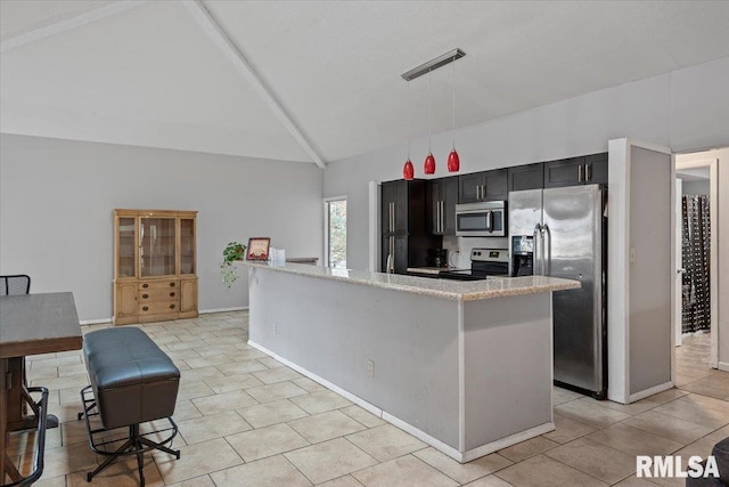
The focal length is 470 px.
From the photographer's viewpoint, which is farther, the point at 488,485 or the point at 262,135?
the point at 262,135

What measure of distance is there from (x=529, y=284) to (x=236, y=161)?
6.19 m

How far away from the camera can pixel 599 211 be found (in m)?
3.78

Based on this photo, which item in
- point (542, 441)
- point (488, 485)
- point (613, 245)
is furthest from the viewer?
point (613, 245)

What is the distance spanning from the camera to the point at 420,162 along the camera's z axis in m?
6.66

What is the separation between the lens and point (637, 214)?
3.87 metres

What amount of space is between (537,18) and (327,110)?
10.9 ft

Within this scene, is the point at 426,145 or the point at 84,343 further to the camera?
the point at 426,145

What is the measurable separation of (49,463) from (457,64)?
181 inches

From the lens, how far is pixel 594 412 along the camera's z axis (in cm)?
355

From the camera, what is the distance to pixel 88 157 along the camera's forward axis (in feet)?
22.4

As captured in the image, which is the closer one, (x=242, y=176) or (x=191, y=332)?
(x=191, y=332)

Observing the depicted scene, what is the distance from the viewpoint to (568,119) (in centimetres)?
475

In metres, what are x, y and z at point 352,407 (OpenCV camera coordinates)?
(-0.09, 1.27, 3.64)

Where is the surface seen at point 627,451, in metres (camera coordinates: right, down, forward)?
(1.62, 1.28, 2.90)

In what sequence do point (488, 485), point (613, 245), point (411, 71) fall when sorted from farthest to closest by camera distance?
1. point (411, 71)
2. point (613, 245)
3. point (488, 485)

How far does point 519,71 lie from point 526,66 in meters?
0.10

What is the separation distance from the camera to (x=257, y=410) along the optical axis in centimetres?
363

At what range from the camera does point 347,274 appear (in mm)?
3848

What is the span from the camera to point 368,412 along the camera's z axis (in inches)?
139

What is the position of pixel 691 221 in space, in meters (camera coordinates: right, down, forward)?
(4.33, -0.29, 6.23)

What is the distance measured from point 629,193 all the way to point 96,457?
165 inches

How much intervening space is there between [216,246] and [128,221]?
4.69 feet
